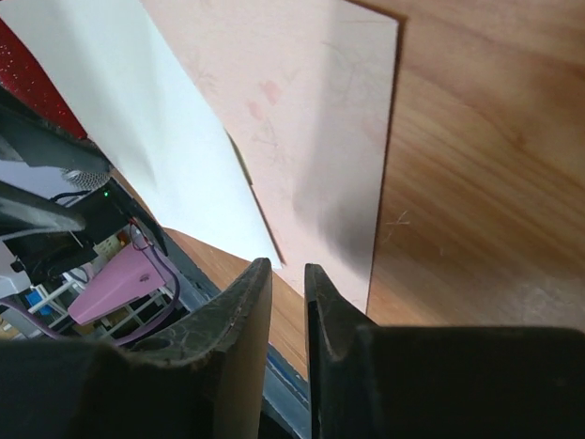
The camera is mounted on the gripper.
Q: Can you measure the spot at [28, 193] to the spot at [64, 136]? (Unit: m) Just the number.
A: 0.040
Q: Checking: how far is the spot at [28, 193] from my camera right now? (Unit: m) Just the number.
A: 0.209
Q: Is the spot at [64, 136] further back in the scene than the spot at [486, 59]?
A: Yes.
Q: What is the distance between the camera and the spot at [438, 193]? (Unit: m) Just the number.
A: 0.092
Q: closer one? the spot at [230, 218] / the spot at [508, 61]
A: spot at [508, 61]
